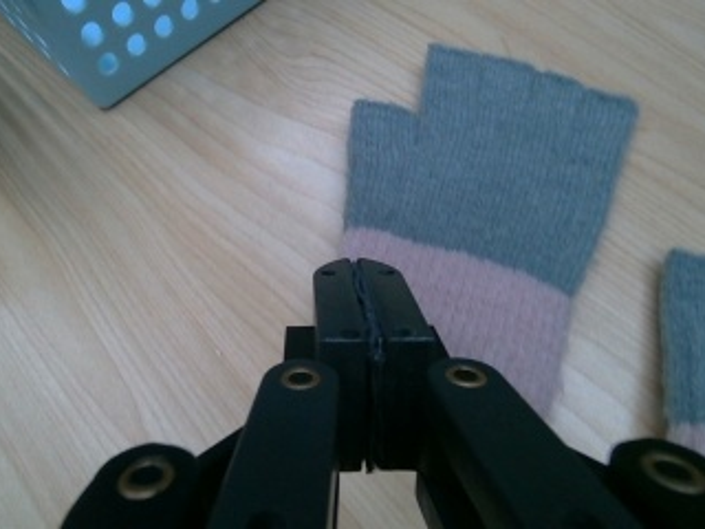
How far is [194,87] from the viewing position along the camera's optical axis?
0.723 feet

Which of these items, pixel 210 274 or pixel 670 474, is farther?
pixel 210 274

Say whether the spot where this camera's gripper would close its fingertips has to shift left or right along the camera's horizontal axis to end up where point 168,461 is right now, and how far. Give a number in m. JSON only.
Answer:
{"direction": "left", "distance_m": 0.021}

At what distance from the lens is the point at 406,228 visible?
193 millimetres

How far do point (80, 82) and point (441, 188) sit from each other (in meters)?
0.160

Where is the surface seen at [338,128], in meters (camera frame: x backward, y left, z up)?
(-0.213, 0.007, 0.060)

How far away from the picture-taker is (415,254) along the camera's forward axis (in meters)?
0.189

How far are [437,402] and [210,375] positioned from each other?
120 mm

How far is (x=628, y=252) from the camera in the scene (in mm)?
194

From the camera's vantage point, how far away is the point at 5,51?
22.7 cm

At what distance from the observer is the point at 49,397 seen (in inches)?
6.39

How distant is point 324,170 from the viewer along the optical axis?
0.671ft

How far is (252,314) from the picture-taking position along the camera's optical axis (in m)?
0.178

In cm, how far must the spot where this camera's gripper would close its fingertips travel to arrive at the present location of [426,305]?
7.5

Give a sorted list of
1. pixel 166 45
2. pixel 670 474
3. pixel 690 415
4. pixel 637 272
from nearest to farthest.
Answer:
pixel 670 474
pixel 690 415
pixel 637 272
pixel 166 45

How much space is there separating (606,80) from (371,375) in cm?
21.7

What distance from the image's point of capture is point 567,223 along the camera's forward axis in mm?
197

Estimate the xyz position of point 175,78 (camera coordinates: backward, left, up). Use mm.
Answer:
(-222, 85, 89)

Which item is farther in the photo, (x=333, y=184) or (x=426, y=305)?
(x=333, y=184)

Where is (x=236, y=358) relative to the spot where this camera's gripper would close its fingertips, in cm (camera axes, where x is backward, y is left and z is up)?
(-5.8, 4.1, -2.8)

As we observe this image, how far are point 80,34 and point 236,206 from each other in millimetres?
89

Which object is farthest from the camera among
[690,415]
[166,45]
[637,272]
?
[166,45]

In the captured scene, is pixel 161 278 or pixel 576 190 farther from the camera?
pixel 576 190

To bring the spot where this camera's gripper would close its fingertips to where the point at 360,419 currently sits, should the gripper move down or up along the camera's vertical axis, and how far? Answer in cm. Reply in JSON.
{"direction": "down", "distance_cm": 1.8}

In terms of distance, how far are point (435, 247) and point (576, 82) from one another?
106 millimetres

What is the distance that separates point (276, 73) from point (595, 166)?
0.147m

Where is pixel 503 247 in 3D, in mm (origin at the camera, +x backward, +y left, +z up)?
(-192, -58, 6)
